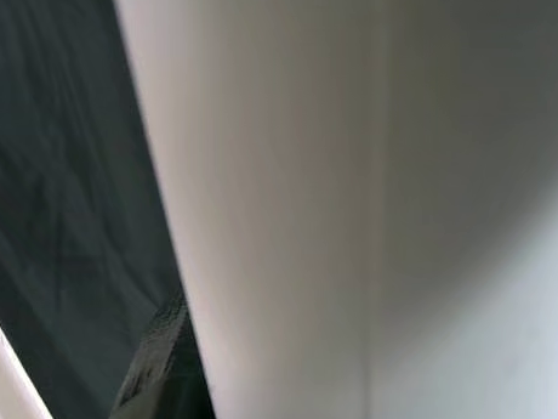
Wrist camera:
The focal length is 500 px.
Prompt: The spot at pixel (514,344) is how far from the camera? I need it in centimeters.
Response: 5.5 centimeters.

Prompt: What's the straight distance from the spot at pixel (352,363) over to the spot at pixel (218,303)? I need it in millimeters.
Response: 18 millimeters.

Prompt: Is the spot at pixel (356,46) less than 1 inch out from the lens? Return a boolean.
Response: False

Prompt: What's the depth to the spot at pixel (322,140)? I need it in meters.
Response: 0.047 meters.

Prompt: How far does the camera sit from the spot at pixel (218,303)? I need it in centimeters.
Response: 6.3 centimeters.

